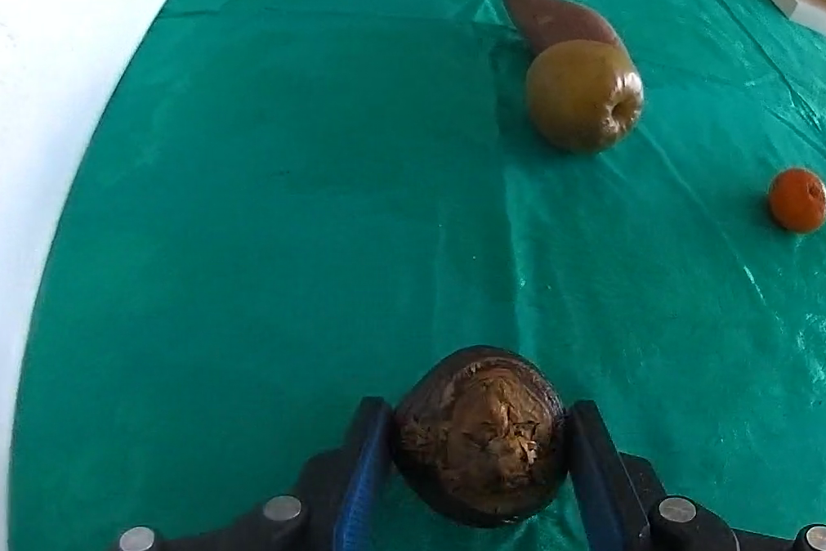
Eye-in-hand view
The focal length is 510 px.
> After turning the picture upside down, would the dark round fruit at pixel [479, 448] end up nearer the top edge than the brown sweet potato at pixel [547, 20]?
Yes.
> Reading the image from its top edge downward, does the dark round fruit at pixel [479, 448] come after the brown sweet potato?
Yes.
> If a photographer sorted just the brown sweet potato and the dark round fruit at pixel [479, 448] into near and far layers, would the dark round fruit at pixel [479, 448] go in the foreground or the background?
The foreground.
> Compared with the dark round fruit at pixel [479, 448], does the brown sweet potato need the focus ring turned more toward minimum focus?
No.
